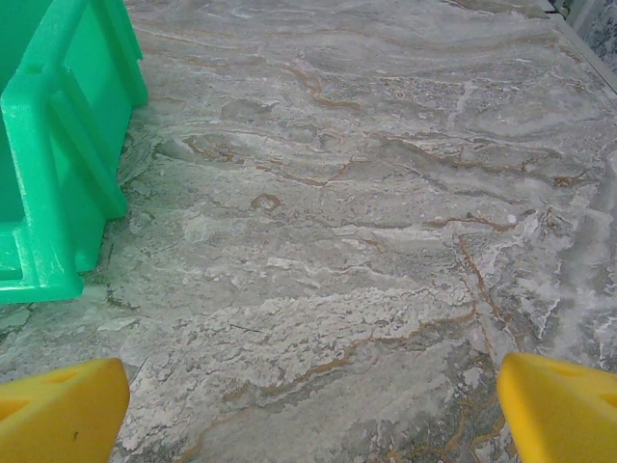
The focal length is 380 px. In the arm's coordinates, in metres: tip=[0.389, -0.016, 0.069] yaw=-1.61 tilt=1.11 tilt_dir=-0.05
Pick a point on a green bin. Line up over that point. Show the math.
Green bin: pixel (71, 82)
Going straight down, the gripper lands at: (312, 420)
Error right in the picture ≈ -0.085 m
Error up in the picture ≈ 0.097 m
Picture right, in the arm's axes = (cos(yaw), sin(yaw)) = (cos(-1.61), sin(-1.61)) = (-0.039, -0.999)
Picture up, in the arm's axes = (-sin(yaw), cos(yaw)) = (0.999, -0.039)
Move = error right × picture right + error up × picture up = -0.085 × (-0.039, -0.999) + 0.097 × (0.999, -0.039) = (0.100, 0.081) m
Target = tip + move = (0.389, -0.016) + (0.100, 0.081) = (0.489, 0.065) m
Distance to move = √(0.100² + 0.081²) = 0.129 m
Already lined up (within 0.02 m)? 0.129 ≥ 0.02, so no
